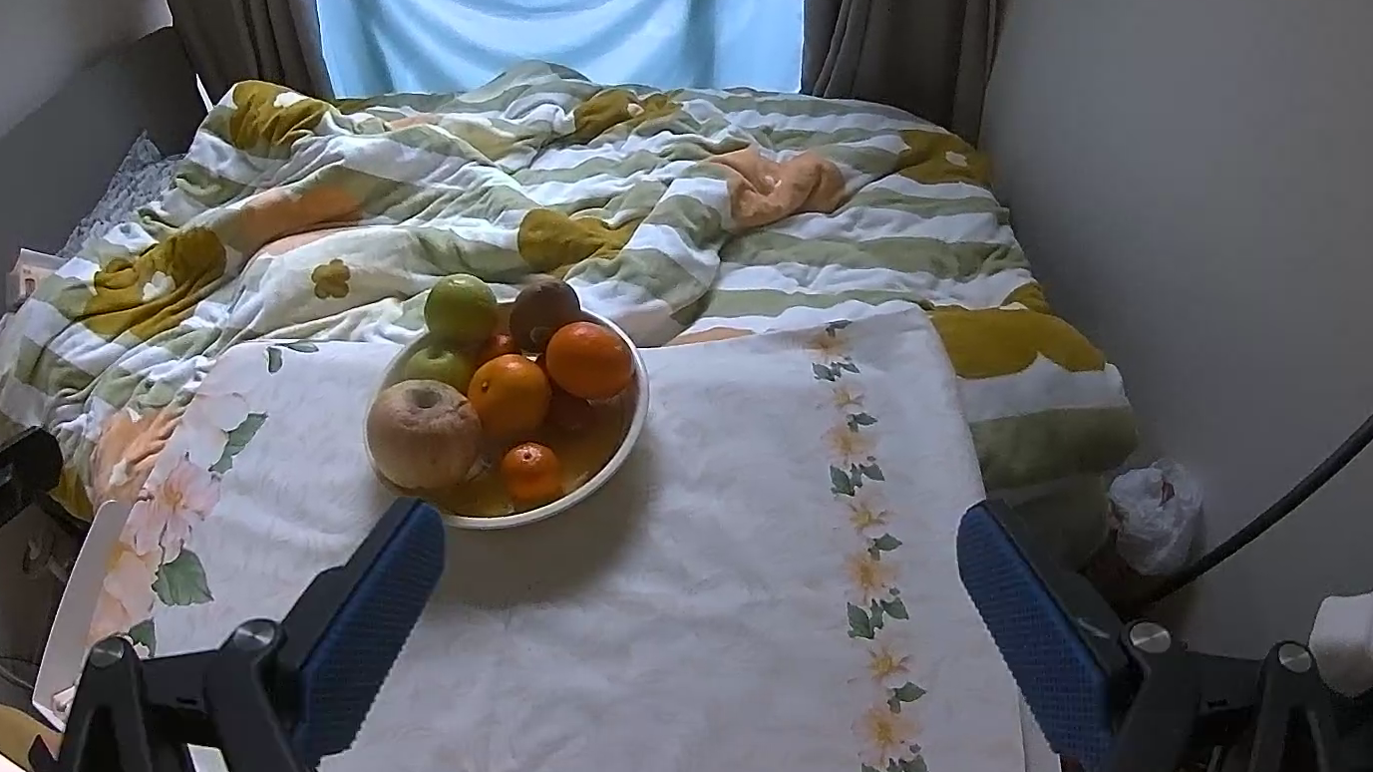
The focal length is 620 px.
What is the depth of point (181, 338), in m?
0.738
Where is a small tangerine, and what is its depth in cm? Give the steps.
Pixel: (531, 474)
Endpoints: (522, 443), (543, 505)
Size in the image = sqrt((543 - 522)**2 + (505 - 443)**2) = 65 px
Real size ~ 4.0 cm
Distance from the camera = focal length * real size / size in the image = 620 * 4.0 / 65 = 38.2 cm
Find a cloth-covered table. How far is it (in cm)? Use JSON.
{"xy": [696, 698], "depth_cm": 28.5}
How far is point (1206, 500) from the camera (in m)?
0.571
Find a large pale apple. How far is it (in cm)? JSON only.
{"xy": [424, 434], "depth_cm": 32.1}
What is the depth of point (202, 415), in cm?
40.8
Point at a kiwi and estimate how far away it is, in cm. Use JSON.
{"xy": [543, 314], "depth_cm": 41.1}
